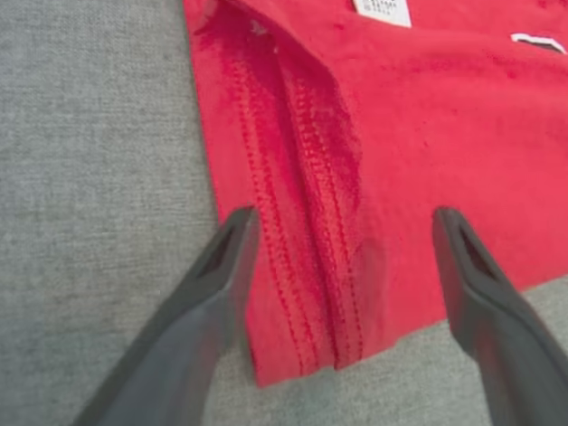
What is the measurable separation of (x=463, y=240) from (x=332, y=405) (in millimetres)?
70

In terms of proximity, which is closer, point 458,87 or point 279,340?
point 279,340

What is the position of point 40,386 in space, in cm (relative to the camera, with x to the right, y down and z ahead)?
(-5.7, 4.1, 11.1)

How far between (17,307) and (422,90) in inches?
5.61

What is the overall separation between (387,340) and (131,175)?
9.1 cm

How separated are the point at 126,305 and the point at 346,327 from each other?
62 mm

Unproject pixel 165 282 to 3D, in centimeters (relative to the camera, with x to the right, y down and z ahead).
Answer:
(-3.1, 1.9, 12.3)

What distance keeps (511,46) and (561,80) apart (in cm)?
3.3

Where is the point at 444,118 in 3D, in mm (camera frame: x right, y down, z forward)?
(61, -36, 163)

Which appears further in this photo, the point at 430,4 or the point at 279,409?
the point at 430,4

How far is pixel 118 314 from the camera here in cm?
11.9

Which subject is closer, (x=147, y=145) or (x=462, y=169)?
(x=147, y=145)

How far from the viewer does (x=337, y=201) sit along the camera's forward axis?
0.458 ft

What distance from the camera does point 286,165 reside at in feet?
0.46

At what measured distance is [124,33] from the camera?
13.1cm

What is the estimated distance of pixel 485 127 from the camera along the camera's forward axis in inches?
6.61

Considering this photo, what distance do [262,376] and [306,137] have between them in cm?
7.2

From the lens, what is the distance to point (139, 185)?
12.5cm

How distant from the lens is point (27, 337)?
11.2 cm

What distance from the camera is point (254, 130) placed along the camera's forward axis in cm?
13.8

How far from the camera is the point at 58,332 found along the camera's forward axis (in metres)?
0.11
